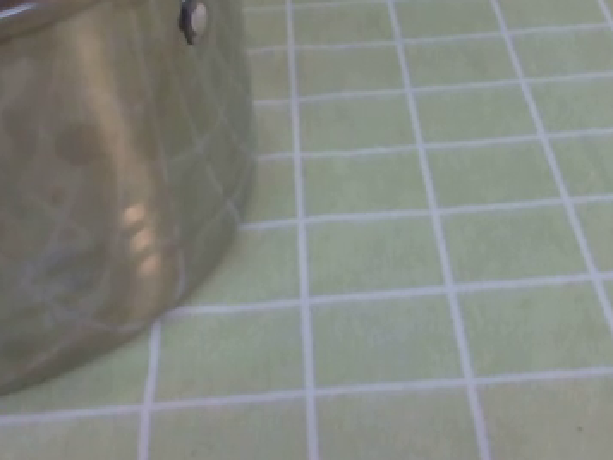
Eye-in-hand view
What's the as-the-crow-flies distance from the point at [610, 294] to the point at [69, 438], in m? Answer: 0.168
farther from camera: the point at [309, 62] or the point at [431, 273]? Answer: point at [309, 62]
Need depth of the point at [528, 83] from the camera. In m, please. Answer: 0.409
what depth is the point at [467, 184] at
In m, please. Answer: 0.366
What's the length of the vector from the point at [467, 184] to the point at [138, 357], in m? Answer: 0.131
